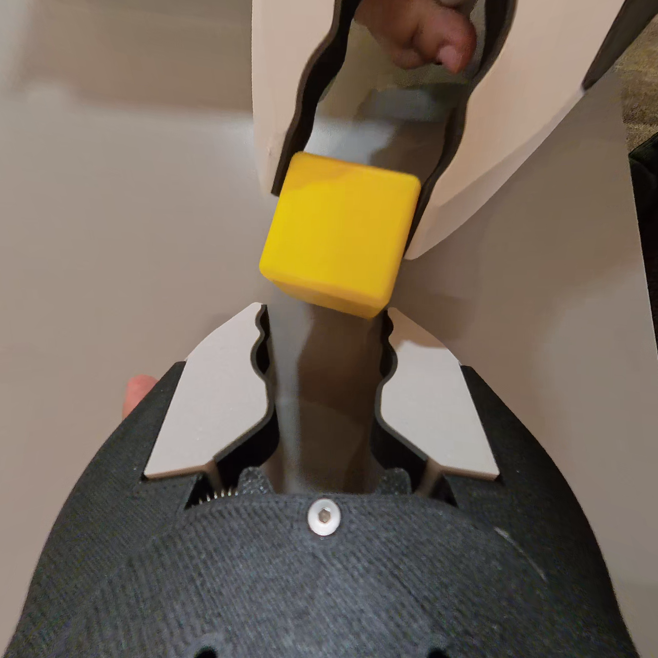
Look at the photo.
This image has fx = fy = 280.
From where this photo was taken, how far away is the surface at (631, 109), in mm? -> Approx. 1059 millimeters
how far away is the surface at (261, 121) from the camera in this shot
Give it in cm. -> Approx. 8.3 centimeters
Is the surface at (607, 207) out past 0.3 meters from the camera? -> Nope
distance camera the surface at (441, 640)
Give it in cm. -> Approx. 3.8 centimeters
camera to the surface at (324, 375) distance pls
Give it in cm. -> Approx. 14.1 centimeters
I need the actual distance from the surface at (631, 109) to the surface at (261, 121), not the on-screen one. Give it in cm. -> Approx. 171.8 centimeters
